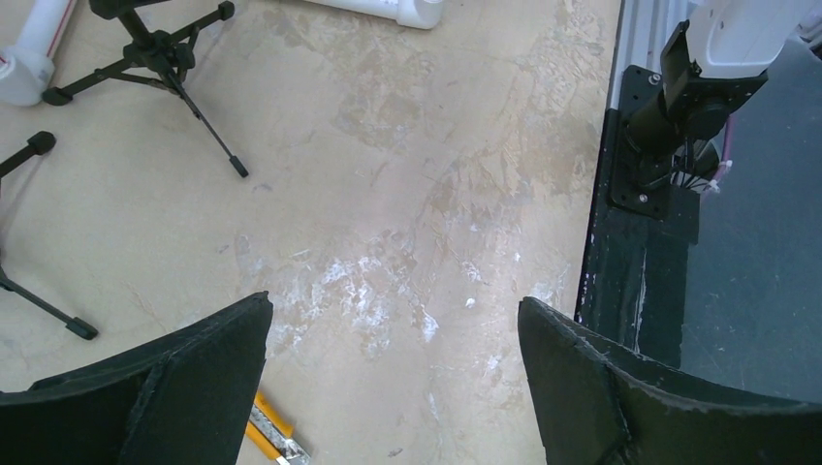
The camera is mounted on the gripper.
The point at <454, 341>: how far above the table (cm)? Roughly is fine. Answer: 0
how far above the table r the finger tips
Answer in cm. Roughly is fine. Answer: 24
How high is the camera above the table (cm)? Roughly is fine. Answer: 39
